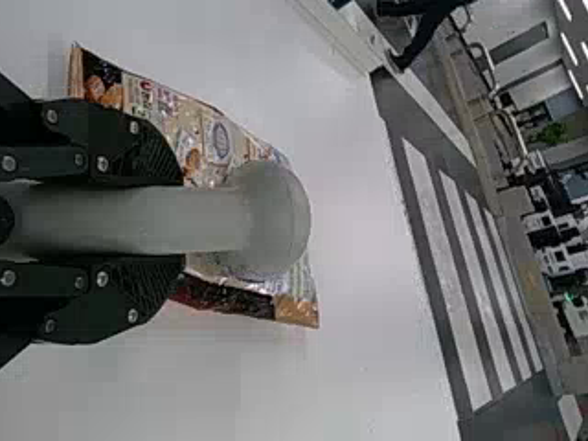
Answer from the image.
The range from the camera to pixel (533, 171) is 8145 millimetres.
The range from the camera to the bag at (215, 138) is 315 millimetres.
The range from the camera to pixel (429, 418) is 504 millimetres.
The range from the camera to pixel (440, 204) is 3796 millimetres.
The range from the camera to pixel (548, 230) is 7989 millimetres.
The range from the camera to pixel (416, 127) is 4041 millimetres.
